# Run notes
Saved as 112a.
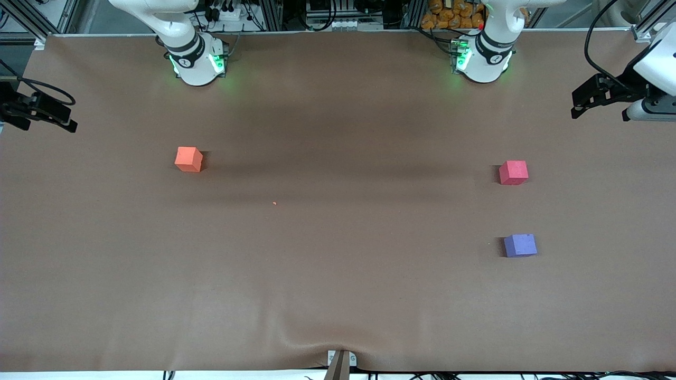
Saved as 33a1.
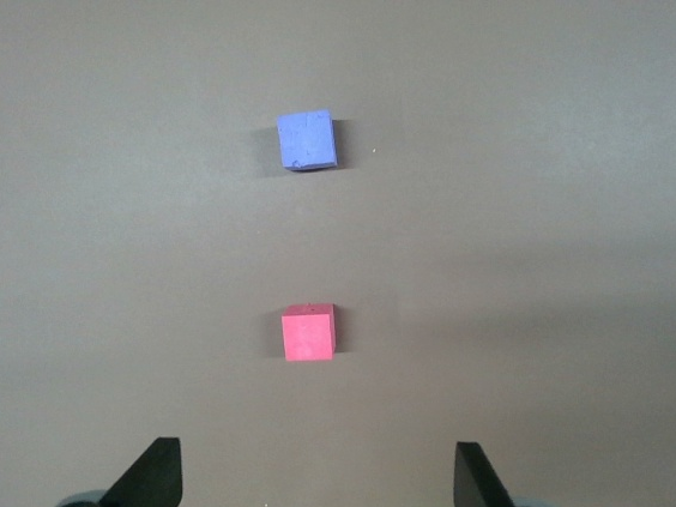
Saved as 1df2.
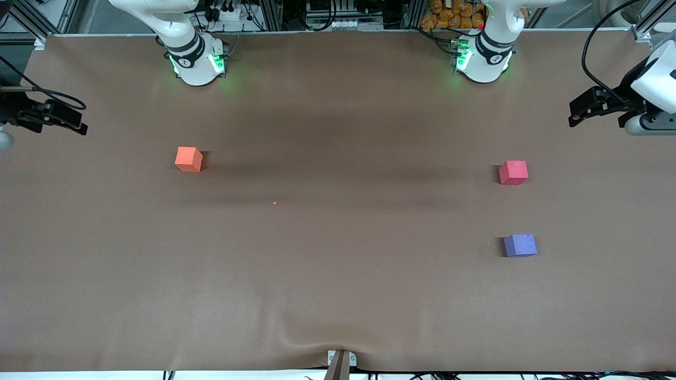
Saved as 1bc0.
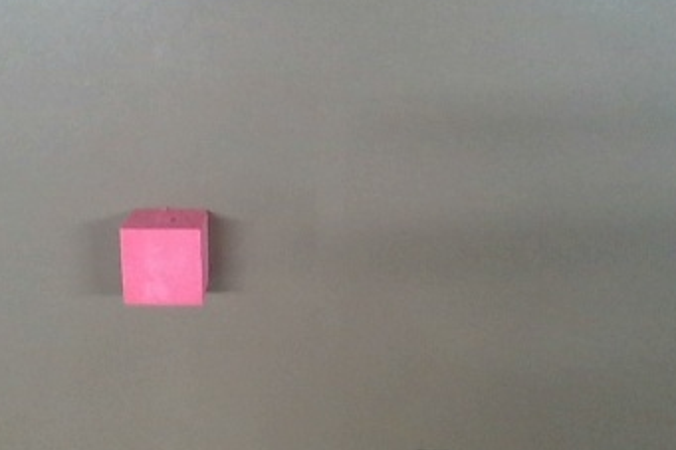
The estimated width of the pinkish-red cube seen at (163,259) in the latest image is 7 cm.
